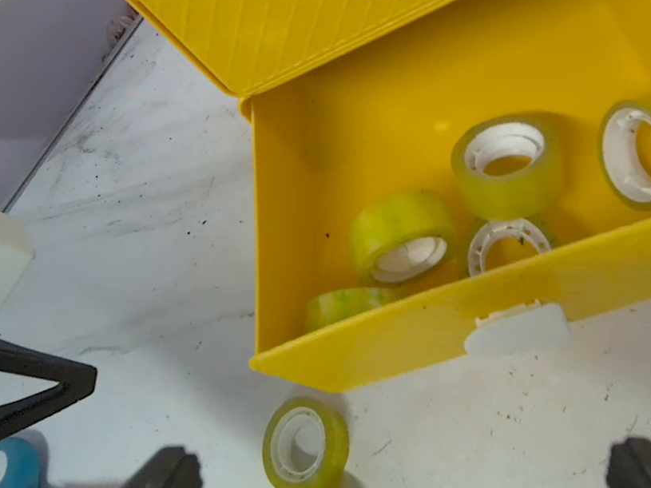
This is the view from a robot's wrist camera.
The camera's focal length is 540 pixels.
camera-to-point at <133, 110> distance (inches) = 22.9
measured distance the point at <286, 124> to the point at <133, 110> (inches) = 13.8
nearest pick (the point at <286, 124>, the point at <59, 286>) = point at <286, 124>
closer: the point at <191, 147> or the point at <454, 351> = point at <454, 351>
